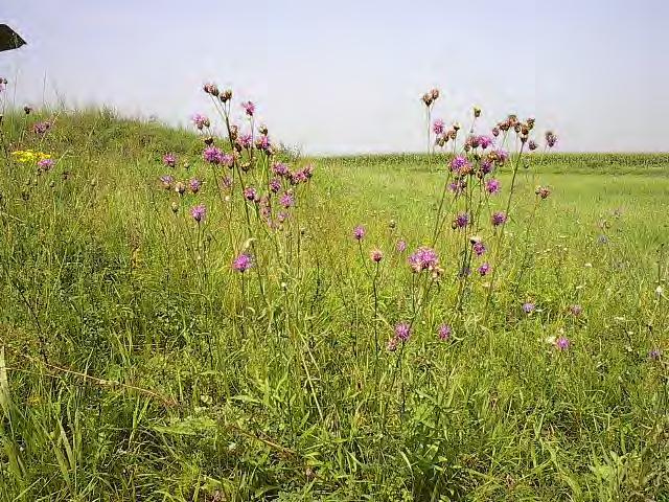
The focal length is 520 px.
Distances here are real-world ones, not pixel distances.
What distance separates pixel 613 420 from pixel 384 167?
41.7 feet

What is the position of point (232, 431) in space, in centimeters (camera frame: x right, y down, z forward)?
(-31, 54, 154)

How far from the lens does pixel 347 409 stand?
5.59 feet

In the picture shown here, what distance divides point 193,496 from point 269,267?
98 cm

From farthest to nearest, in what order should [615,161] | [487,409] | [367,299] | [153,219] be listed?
1. [615,161]
2. [153,219]
3. [367,299]
4. [487,409]

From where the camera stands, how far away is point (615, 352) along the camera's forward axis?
2291 mm

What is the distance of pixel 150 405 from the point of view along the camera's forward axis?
1812 mm

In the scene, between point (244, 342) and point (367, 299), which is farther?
point (367, 299)

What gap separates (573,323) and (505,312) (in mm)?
335

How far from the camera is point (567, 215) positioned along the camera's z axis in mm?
6727

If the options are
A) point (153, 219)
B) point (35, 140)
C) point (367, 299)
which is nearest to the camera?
point (367, 299)

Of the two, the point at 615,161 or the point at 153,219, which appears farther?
the point at 615,161

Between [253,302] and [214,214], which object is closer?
[253,302]

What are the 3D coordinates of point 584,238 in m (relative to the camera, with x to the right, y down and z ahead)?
(2.44, -0.12, 5.03)

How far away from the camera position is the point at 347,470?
1.54 metres

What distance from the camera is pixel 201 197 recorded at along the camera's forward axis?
18.0 feet

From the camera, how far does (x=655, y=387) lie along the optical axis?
1.88 meters

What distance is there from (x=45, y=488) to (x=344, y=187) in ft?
20.9

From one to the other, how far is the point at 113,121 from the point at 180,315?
306 inches

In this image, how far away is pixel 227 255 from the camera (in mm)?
3109

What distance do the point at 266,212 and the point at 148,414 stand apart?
3.10 ft

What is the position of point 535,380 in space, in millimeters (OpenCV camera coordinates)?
(807, 518, 2070)

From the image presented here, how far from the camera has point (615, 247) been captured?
457 centimetres
